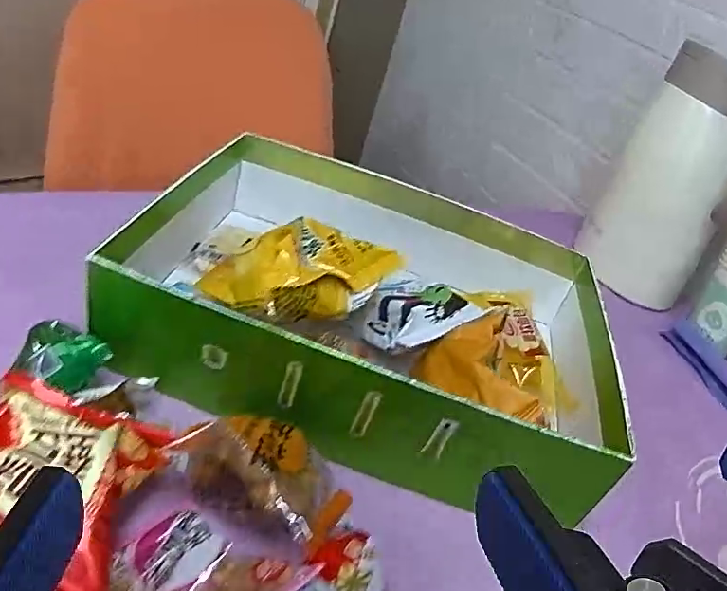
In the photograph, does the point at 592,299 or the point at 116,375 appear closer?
the point at 116,375

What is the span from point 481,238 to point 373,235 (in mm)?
82

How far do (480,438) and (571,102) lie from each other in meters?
0.607

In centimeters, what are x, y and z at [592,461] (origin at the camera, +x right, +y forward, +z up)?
(10.8, 24.8, -7.5)

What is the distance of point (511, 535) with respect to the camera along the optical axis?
0.098 metres

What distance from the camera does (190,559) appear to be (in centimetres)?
17.3

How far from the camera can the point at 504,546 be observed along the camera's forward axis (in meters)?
0.100

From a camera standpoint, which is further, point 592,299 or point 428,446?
point 592,299

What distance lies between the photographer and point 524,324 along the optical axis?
352 mm

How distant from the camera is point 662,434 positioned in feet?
1.259

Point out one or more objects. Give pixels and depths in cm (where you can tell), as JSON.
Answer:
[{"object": "red packet", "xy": [29, 455]}, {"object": "white jug", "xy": [675, 179], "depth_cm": 47.7}, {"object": "green open box", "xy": [354, 406], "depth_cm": 25.9}]

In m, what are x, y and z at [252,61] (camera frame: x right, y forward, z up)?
(-0.131, 0.676, 0.293)

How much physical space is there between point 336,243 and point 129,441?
15.1cm

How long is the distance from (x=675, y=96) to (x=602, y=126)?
21.2 centimetres

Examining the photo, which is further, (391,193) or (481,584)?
(391,193)

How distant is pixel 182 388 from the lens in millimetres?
279

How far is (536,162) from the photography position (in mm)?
781

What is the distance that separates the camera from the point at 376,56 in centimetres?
109.0
